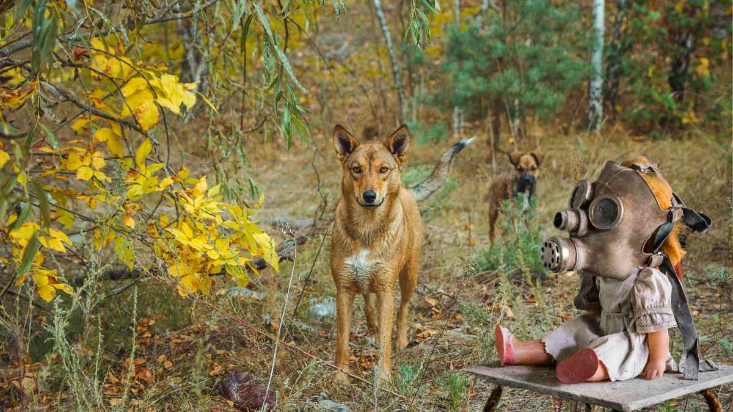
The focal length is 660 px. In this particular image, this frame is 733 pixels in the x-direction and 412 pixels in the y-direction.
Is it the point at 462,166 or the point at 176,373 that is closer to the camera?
the point at 176,373

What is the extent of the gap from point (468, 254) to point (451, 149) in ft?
2.70

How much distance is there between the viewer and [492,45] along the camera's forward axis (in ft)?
33.3

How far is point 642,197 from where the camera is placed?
247cm

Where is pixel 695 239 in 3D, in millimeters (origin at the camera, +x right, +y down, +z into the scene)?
(2993, 306, 6023)

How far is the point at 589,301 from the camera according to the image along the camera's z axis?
9.03ft

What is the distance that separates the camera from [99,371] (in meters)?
3.85

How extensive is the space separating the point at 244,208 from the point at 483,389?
5.58 feet

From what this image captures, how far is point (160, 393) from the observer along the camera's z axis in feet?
11.6

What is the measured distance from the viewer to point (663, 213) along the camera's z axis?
2445 millimetres

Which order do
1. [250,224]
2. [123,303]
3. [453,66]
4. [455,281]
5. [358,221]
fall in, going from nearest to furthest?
[250,224] < [358,221] < [123,303] < [455,281] < [453,66]

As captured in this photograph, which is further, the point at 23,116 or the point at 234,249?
the point at 23,116

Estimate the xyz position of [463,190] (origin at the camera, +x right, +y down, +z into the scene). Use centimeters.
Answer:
(135, -21, 922)

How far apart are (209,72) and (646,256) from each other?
2907 mm

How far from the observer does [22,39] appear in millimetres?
3395

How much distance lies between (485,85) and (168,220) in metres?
7.05

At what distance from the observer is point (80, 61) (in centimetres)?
335

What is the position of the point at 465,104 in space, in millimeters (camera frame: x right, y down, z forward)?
(1560, -1603, 10406)

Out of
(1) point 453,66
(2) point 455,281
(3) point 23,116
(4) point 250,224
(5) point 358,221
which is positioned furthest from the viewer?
(1) point 453,66

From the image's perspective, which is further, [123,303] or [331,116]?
[331,116]

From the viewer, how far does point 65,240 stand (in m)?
2.81

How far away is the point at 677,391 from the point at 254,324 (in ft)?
8.05

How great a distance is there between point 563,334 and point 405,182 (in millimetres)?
5298
